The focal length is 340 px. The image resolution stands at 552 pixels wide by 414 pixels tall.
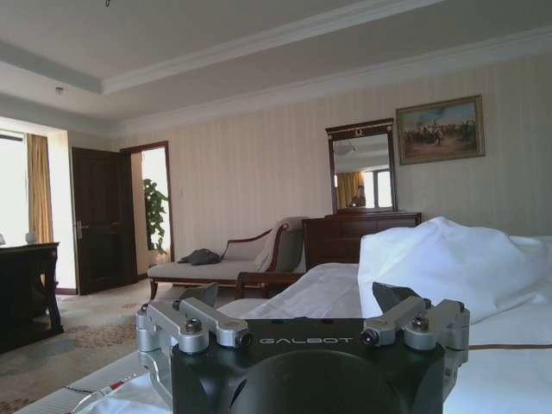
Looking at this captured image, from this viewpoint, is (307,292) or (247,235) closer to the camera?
(307,292)

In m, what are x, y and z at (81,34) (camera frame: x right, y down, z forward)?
(-1.646, -1.489, 2.843)

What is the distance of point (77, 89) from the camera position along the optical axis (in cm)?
368.5

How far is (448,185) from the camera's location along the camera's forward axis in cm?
339.1

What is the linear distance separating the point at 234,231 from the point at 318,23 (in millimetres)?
2531

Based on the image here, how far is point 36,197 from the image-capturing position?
4.675 metres

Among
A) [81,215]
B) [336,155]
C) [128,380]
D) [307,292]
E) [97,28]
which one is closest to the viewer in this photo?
[128,380]

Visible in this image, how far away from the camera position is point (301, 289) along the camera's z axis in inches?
58.02

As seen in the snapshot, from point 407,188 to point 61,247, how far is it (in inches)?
171.31

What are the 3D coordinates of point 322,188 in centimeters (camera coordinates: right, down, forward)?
(51.6, -25.7, 390.1)

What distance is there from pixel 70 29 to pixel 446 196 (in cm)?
370.5

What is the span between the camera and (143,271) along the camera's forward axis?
17.012 feet

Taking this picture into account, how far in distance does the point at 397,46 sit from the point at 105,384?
3.450m

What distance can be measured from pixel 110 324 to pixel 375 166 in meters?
3.038

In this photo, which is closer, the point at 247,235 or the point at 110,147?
the point at 247,235

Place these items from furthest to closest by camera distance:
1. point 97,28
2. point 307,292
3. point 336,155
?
point 336,155, point 97,28, point 307,292

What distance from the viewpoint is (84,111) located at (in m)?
4.419

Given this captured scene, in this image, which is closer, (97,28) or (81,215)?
(97,28)

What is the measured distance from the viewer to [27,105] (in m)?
4.014

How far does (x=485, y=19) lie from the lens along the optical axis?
2832 mm

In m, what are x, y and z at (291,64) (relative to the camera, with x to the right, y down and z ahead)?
(0.142, -1.486, 3.438)

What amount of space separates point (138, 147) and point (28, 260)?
254.4cm

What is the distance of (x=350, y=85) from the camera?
3.756 m
